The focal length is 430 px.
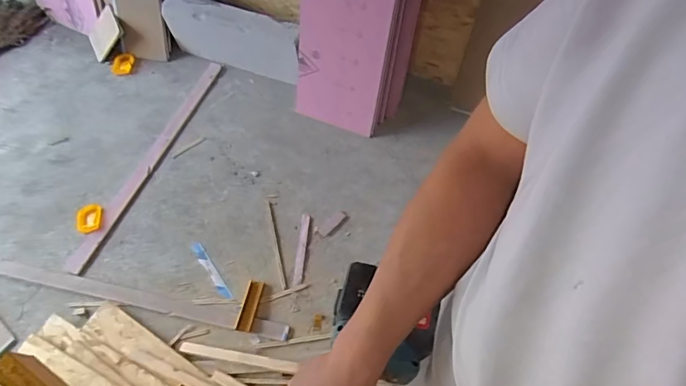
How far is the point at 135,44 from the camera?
193.2cm

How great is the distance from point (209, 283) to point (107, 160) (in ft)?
2.287

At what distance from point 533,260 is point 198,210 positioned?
145.7 cm

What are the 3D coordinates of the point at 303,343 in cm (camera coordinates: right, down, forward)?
(-12.1, 46.0, 131.5)

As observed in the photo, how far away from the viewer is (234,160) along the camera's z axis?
5.444 ft

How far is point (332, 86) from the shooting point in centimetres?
159.0

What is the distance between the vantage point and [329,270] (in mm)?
1423

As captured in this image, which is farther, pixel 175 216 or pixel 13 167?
pixel 13 167

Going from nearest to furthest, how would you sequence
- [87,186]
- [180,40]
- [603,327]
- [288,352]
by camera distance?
[603,327] < [288,352] < [87,186] < [180,40]

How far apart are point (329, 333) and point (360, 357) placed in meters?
0.996

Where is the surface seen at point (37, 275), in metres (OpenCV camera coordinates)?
(-1.039, 0.281, 1.466)

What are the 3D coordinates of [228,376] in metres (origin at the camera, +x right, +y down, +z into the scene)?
(-0.336, 0.537, 1.265)

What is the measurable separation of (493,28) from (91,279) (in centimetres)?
159.1

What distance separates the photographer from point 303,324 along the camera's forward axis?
134.2cm

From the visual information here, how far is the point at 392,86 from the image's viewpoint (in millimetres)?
1596

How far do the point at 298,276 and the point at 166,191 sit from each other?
23.83 inches

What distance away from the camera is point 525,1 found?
1437 millimetres

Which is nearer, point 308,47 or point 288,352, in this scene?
point 288,352

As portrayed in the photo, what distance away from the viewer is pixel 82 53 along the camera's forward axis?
2038 millimetres

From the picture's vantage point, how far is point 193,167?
64.71 inches

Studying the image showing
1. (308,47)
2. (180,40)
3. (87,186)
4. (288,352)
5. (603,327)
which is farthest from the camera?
(180,40)

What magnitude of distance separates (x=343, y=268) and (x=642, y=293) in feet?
4.126

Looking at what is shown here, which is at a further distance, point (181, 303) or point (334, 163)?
point (334, 163)
